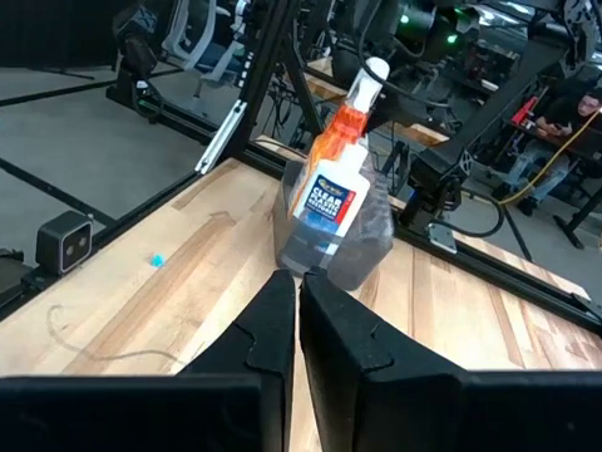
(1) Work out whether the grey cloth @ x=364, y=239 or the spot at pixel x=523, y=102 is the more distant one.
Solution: the spot at pixel x=523, y=102
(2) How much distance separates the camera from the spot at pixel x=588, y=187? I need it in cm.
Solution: 468.6 centimeters
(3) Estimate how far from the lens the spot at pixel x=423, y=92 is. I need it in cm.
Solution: 57.5 centimeters
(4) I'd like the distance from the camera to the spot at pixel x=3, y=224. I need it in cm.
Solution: 149.9 centimeters
